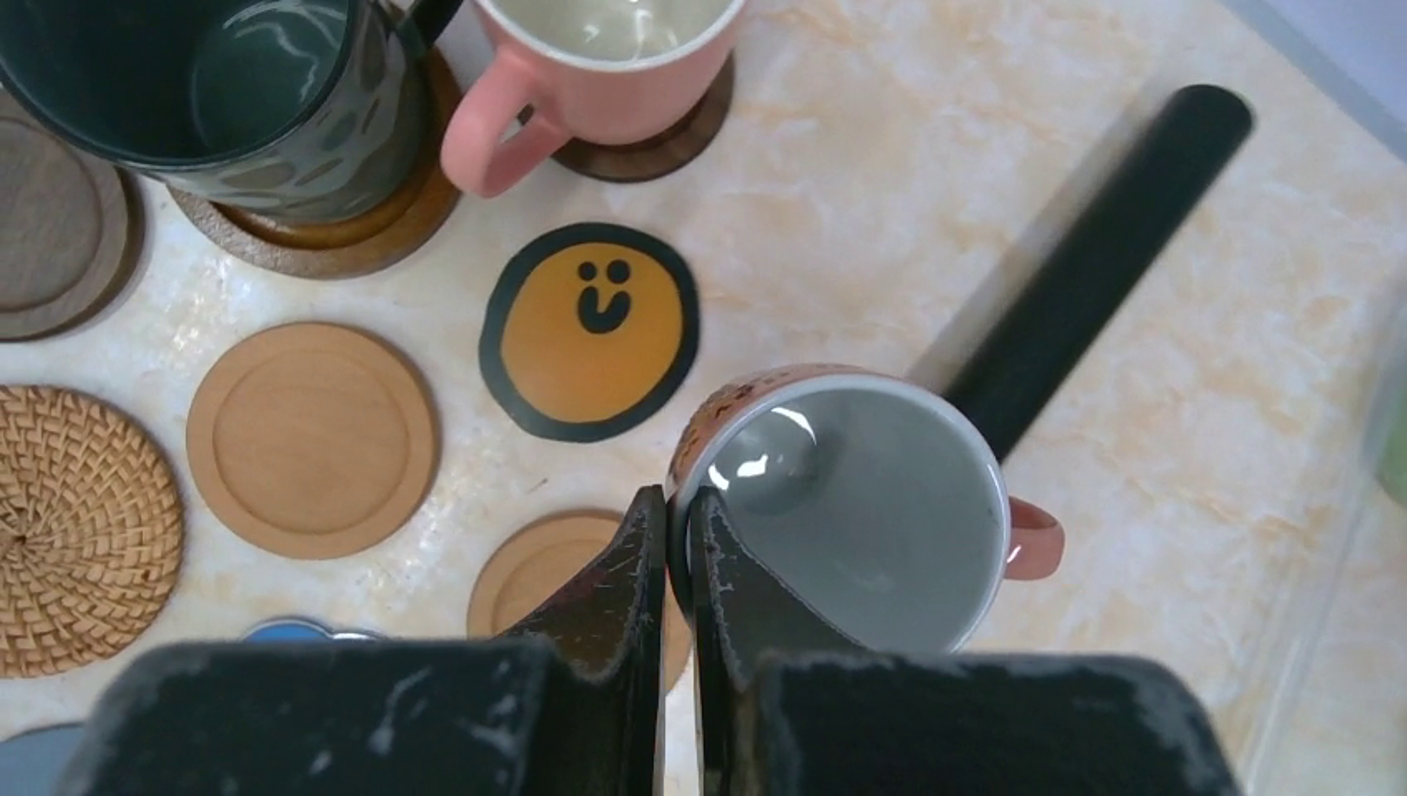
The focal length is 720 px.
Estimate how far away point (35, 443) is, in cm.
25.7
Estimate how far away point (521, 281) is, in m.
0.28
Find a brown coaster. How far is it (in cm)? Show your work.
Location: (309, 423)
Endpoints: (188, 441), (437, 441)
Apparent size = 437 - 188 = 249 px
True size ≈ 9.0 cm
Distance from the camera = focal length × true size / apparent size = 720 × 9.0 / 249 = 26.0 cm
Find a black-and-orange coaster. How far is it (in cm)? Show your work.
Location: (588, 344)
Endpoints: (566, 439), (616, 226)
Apparent size = √((616 - 566)² + (439 - 226)²) = 219 px
True size ≈ 8.7 cm
Distance from the camera = focal length × true size / apparent size = 720 × 8.7 / 219 = 28.6 cm
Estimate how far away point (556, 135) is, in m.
0.23
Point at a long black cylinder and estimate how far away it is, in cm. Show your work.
Location: (1009, 380)
Endpoints: (1064, 237), (1132, 287)
Apparent size = √((1132 - 1064)² + (287 - 237)²) = 84 px
True size ≈ 3.3 cm
Distance from the camera = focal length × true size / apparent size = 720 × 3.3 / 84 = 28.3 cm
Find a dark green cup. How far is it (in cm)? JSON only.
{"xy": [246, 98], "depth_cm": 25.5}
